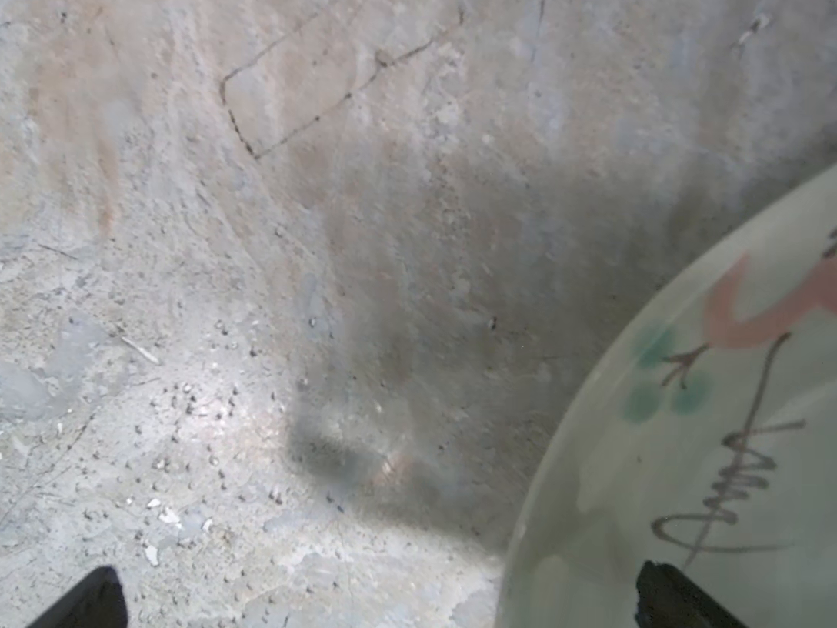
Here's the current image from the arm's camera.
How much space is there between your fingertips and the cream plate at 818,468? It's 8.6 centimetres.
